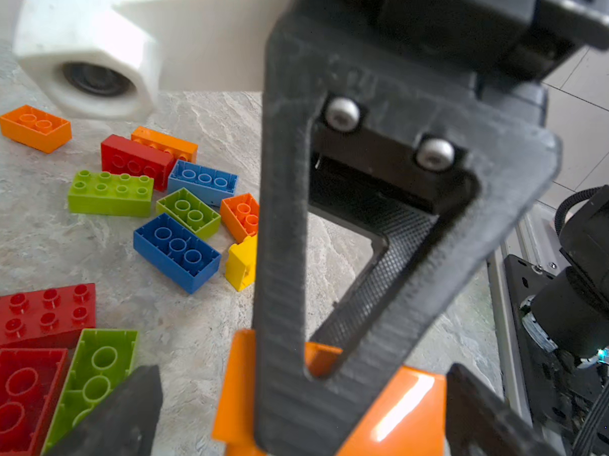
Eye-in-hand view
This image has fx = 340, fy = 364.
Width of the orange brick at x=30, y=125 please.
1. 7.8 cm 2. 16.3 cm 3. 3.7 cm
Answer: 3.
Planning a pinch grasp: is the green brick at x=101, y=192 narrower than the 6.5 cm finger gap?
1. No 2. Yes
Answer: 2.
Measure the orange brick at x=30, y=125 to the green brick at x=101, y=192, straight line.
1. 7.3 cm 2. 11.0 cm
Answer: 2.
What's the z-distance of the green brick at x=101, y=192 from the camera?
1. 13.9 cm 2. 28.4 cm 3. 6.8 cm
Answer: 2.
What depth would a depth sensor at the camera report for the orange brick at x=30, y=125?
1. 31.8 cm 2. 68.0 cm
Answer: 1.
